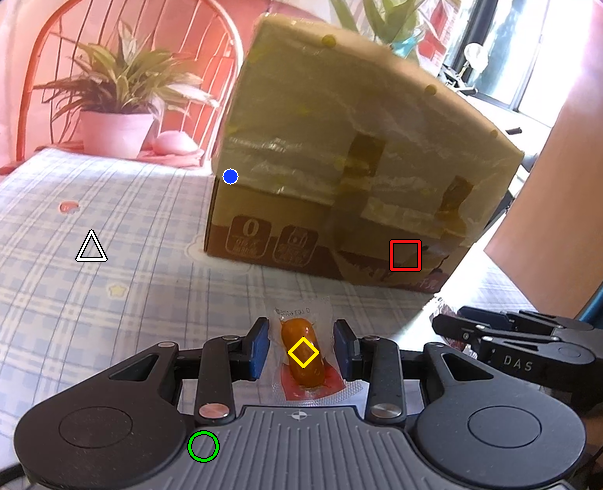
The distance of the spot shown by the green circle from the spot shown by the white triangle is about 24.9 centimeters.
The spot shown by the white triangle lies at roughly 21.8 centimeters from the camera.
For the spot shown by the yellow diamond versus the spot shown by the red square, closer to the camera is the spot shown by the yellow diamond.
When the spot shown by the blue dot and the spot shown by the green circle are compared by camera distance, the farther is the spot shown by the blue dot.
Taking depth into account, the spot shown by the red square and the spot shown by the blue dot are 18.8 centimeters apart.
